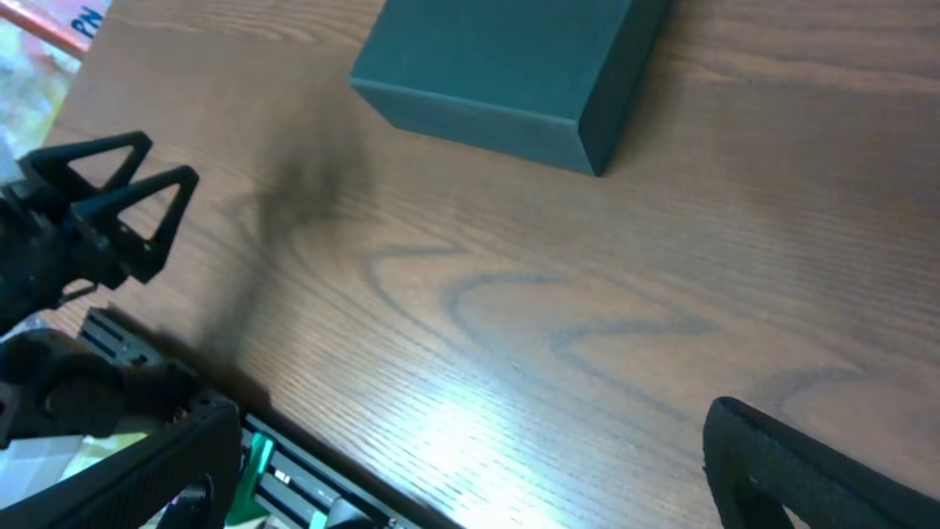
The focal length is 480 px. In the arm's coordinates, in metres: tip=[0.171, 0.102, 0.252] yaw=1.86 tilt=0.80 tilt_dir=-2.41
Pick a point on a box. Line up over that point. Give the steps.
Box: pixel (504, 75)
Going straight down, the gripper lands at: (621, 409)
Error right in the image ≈ -0.049 m
Error up in the image ≈ 0.219 m
Image right, in the arm's axes = (cos(yaw), sin(yaw)) = (cos(1.86), sin(1.86)) = (-0.285, 0.958)
Image up, in the arm's axes = (-sin(yaw), cos(yaw)) = (-0.958, -0.285)
Move = error right × image right + error up × image up = -0.049 × (-0.285, 0.958) + 0.219 × (-0.958, -0.285) = (-0.196, -0.109) m
Goal = tip + move = (0.171, 0.102) + (-0.196, -0.109) = (-0.025, -0.007) m
Distance to move = √((-0.196)² + (-0.109)²) = 0.224 m
Lined up before the move (within 0.02 m)? 0.224 ≥ 0.02, so no
